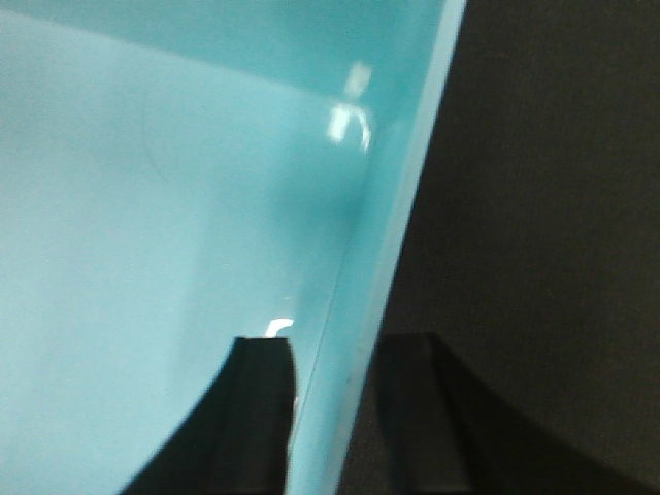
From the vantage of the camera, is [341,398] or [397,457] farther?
[341,398]

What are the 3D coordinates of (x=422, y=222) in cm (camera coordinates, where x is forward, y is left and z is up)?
(22.8, -4.1, 0.4)

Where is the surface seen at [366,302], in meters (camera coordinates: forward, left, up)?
(0.151, -0.011, -0.021)

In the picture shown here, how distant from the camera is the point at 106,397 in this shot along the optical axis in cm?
21.1

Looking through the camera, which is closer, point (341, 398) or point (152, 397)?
point (341, 398)

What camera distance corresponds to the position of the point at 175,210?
0.690 feet

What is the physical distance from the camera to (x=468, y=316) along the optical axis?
0.223m

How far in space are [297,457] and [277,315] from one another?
0.055m

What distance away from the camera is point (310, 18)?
15.0 centimetres

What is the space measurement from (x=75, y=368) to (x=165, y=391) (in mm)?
38

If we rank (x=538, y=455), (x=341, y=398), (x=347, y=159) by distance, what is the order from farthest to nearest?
(x=347, y=159) → (x=341, y=398) → (x=538, y=455)

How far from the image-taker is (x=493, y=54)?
235mm

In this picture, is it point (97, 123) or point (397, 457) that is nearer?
point (397, 457)

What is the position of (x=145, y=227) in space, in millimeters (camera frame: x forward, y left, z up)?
(210, 76, 2)

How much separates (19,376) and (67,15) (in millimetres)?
148

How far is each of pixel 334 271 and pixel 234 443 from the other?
0.133 metres

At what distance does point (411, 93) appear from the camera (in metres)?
0.133

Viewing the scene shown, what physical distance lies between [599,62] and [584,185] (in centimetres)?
6.0

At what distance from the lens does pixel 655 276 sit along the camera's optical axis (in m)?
0.221

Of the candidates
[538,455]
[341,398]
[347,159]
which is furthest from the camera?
[347,159]

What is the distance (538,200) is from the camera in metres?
0.226

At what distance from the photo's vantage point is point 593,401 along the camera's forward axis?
0.218 m

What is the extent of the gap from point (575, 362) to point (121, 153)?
0.212 m
